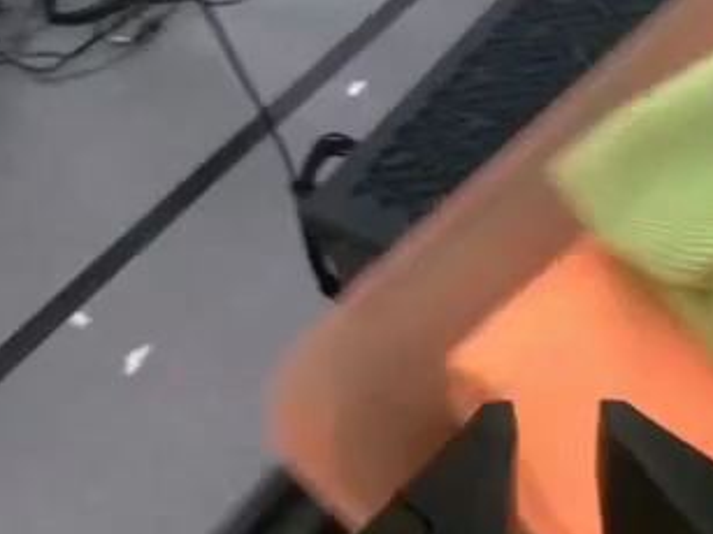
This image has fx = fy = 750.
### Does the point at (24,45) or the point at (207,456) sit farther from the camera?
the point at (24,45)

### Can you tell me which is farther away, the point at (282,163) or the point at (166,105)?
the point at (166,105)

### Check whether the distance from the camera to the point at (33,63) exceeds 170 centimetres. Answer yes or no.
yes

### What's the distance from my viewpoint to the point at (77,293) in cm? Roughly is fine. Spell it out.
one hundred sixty-five centimetres

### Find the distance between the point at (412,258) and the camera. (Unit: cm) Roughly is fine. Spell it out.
sixteen centimetres

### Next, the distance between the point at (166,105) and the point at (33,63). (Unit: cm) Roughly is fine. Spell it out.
fifty-two centimetres

